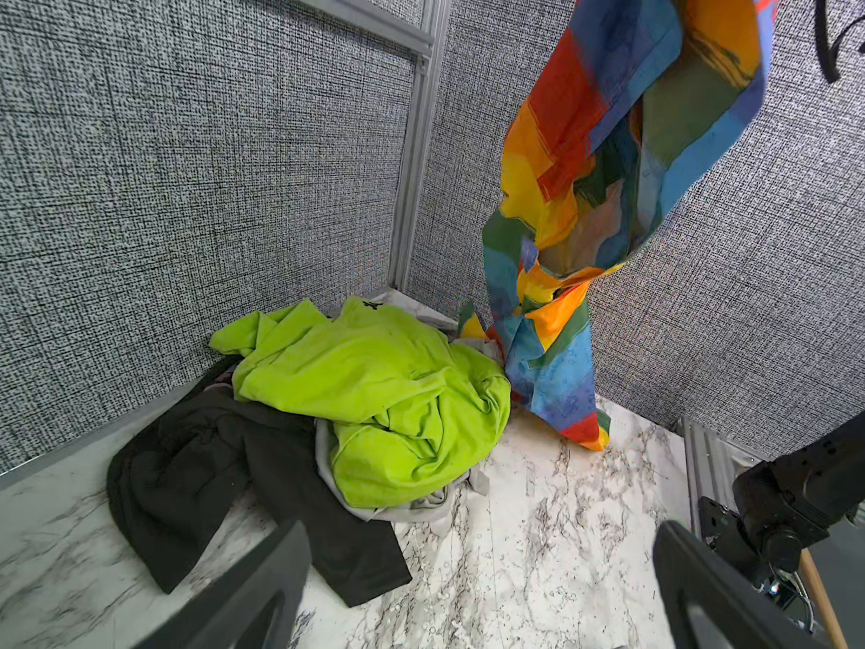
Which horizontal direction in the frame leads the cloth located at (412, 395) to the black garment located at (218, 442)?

Left.

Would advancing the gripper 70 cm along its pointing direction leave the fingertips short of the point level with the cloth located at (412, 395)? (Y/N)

N.

